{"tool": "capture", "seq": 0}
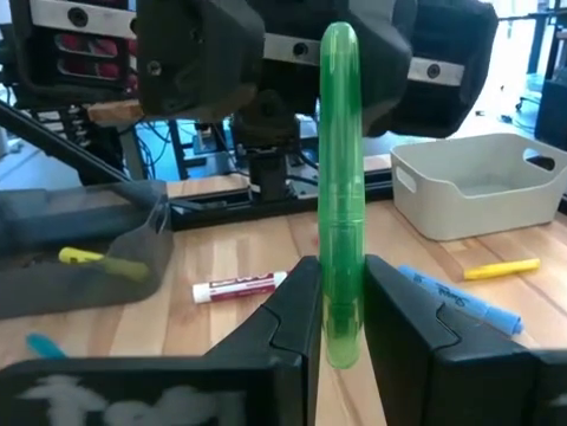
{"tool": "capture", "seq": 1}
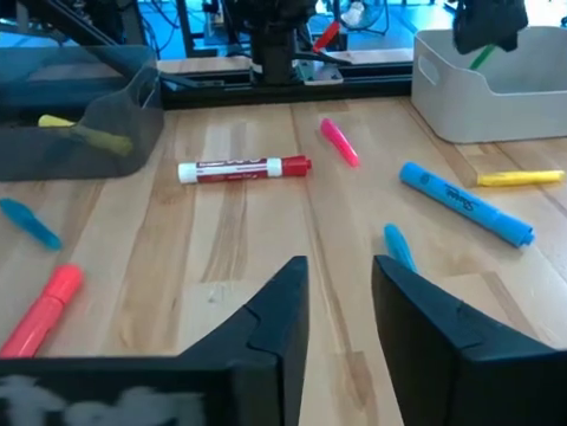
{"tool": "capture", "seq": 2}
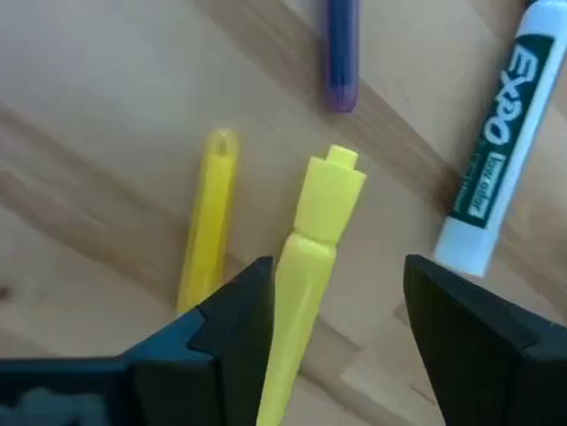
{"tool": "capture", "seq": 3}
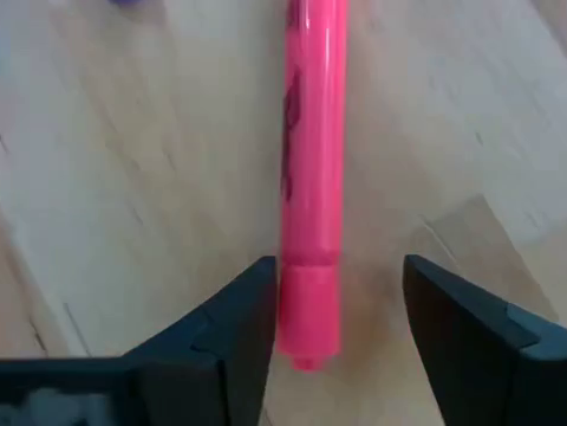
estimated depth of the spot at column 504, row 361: 60 mm
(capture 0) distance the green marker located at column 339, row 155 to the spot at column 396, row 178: 425 mm
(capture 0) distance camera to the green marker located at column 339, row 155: 101 mm
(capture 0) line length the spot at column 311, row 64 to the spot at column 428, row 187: 301 mm
